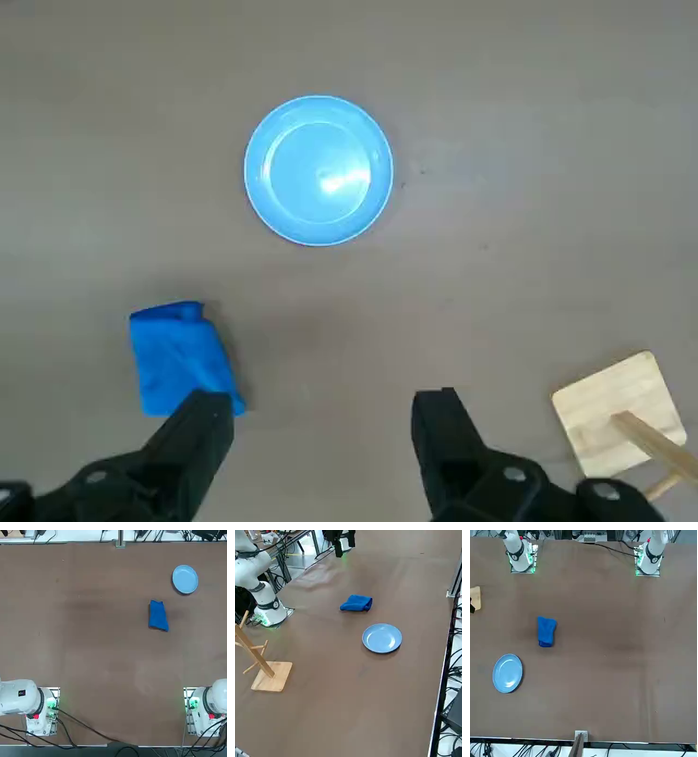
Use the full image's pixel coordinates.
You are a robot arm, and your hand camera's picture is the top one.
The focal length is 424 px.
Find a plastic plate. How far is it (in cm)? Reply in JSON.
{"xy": [318, 170], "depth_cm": 57.7}
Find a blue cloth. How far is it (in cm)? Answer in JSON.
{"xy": [178, 358], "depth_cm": 57.8}
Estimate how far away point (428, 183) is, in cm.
58.8
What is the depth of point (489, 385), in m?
0.624
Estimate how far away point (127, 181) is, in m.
0.583
